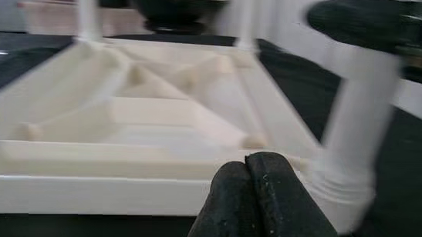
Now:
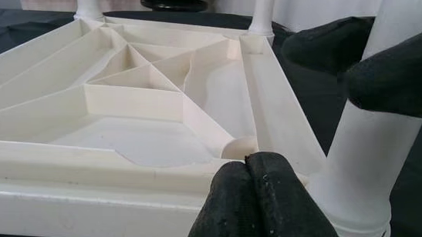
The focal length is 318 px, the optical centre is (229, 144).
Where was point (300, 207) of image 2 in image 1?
on the gripper
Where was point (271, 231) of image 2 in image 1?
on the gripper
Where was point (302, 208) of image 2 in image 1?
on the gripper
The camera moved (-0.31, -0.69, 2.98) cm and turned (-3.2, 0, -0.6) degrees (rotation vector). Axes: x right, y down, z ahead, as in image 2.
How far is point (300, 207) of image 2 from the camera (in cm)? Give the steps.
Match in image 1: it moves with the camera, so can't triangulate
Depth ≈ 6.6 cm
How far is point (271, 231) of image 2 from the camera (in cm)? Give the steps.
Match in image 1: it moves with the camera, so can't triangulate
Depth ≈ 6.3 cm
